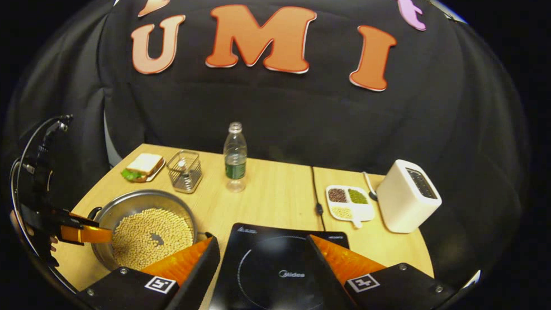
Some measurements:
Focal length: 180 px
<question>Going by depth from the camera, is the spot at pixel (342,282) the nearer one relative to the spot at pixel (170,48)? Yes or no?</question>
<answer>Yes.</answer>
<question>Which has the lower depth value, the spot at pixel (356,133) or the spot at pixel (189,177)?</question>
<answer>Between the spot at pixel (356,133) and the spot at pixel (189,177), the lens is nearest to the spot at pixel (189,177).</answer>
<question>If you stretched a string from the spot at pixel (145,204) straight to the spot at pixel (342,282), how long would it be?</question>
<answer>From the spot at pixel (145,204) to the spot at pixel (342,282) it is 0.443 m.</answer>
